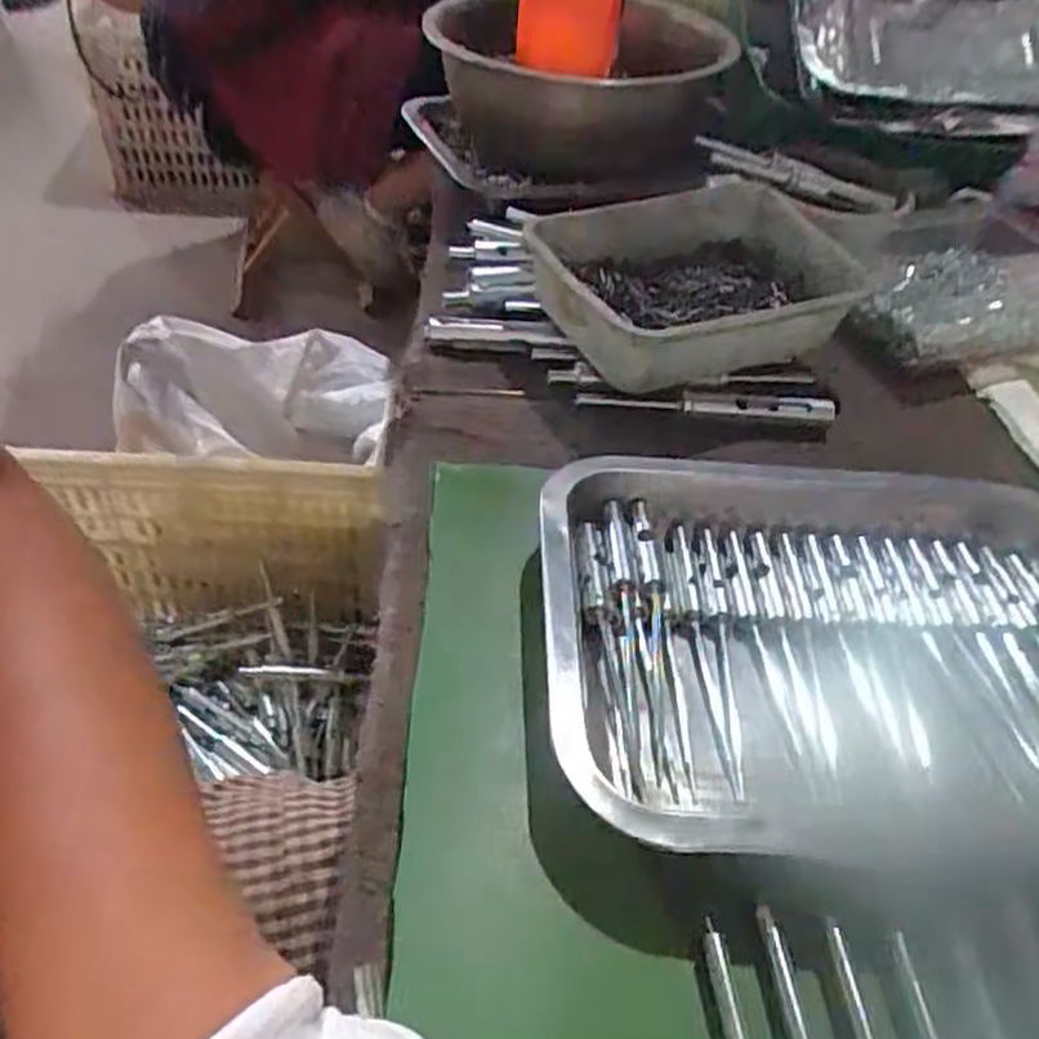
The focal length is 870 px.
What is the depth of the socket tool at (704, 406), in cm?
49.1
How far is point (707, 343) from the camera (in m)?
0.494
